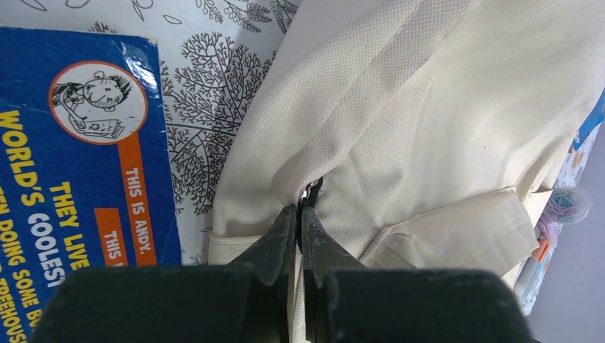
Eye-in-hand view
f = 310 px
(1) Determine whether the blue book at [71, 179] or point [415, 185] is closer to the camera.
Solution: The blue book at [71, 179]
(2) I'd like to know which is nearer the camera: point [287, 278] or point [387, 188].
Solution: Point [287, 278]
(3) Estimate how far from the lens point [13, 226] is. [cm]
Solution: About 8.3 cm
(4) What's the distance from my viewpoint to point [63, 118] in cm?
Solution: About 8.2 cm
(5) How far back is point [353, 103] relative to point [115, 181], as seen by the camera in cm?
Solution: About 3.9 cm
